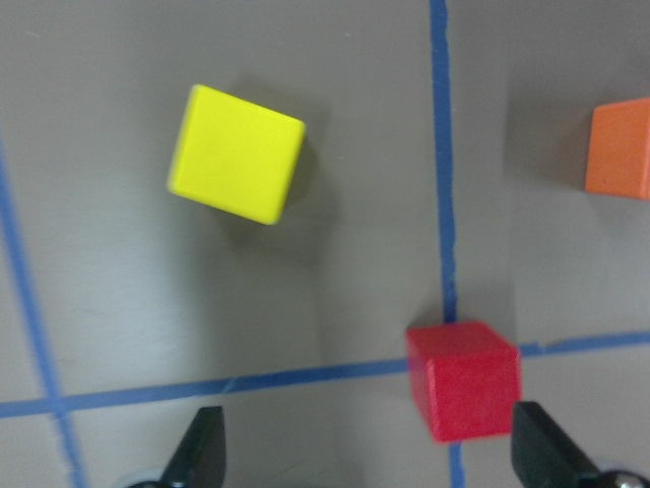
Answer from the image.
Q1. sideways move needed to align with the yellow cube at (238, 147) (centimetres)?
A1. Left 4.9 centimetres

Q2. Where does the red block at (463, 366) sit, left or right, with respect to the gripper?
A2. Right

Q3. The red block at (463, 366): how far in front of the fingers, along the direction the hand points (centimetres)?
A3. 5.6 centimetres

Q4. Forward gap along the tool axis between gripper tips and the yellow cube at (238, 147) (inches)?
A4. 1.6 inches

